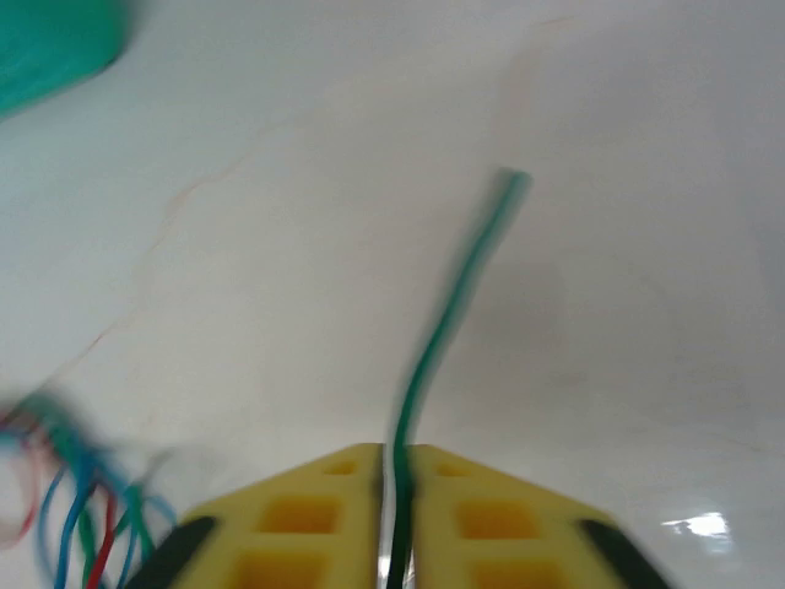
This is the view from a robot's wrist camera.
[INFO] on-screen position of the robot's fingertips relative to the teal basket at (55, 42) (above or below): below
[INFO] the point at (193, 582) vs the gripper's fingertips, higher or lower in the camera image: lower
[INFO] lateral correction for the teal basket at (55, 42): left: 10.6 centimeters
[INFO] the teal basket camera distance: 14.8 centimeters
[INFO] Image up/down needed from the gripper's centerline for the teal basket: up
